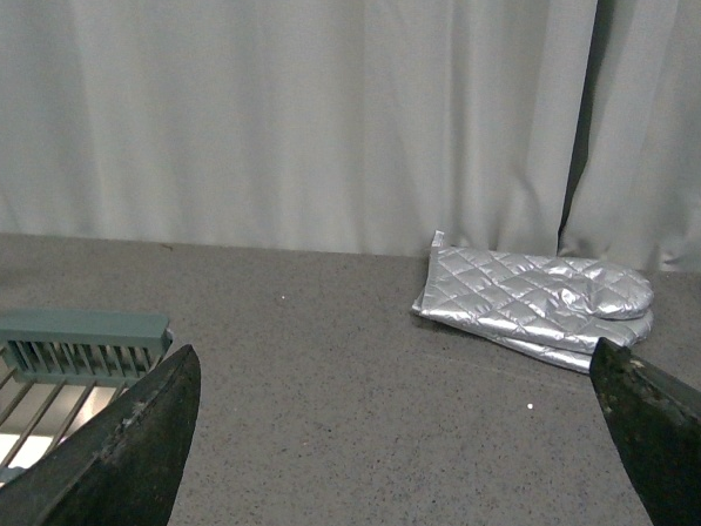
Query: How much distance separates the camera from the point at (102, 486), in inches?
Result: 2.5 in.
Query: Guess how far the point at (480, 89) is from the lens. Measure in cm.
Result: 54.7 cm.
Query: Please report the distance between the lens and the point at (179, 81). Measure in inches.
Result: 22.3 in.
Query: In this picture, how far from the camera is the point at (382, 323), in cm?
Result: 53.9 cm.
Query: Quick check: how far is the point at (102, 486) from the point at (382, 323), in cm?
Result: 48.1 cm.
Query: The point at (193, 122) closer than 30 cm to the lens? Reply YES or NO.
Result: NO.
